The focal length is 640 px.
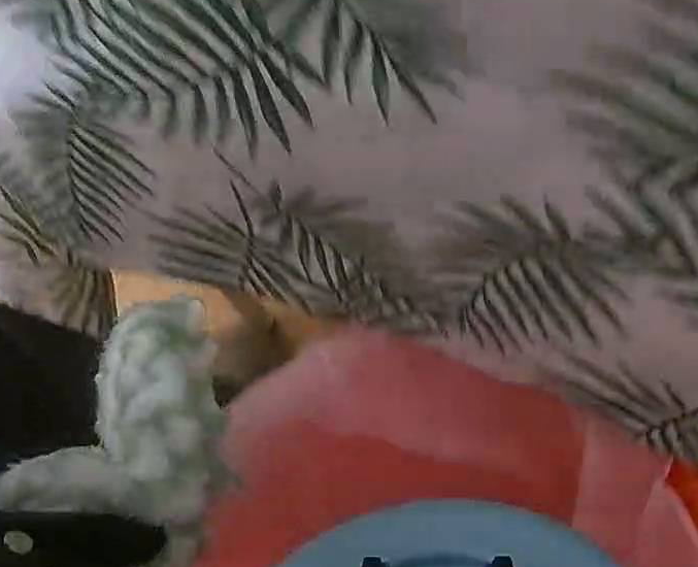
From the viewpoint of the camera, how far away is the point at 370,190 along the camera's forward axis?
21.0 cm

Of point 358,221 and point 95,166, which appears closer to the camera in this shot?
point 358,221

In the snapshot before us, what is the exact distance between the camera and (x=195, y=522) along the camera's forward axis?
0.151m

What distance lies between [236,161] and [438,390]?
0.195 metres

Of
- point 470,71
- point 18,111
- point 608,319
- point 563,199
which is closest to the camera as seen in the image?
point 470,71

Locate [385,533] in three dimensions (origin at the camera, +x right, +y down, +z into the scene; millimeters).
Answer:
(8, 55, 133)

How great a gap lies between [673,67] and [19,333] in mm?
344

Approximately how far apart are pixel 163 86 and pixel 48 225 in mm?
167

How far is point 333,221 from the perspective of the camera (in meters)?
0.240

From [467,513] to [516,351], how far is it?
0.394 ft

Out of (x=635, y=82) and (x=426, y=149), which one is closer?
(x=635, y=82)

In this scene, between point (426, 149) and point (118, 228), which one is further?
point (118, 228)

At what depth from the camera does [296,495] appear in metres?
0.380

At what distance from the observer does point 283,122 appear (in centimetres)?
19.7

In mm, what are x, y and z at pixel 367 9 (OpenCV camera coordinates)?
(3, -66, 141)

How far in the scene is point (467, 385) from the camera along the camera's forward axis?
363mm

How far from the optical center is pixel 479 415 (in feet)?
1.238

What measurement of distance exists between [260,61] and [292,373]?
0.208 meters

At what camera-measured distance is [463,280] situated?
0.230 metres

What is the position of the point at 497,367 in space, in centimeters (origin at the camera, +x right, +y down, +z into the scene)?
(6.4, 3.5, 26.6)

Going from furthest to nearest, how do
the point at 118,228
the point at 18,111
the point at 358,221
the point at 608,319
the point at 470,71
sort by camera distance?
1. the point at 118,228
2. the point at 18,111
3. the point at 358,221
4. the point at 608,319
5. the point at 470,71

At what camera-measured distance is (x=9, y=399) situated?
313mm

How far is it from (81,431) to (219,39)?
0.275 m
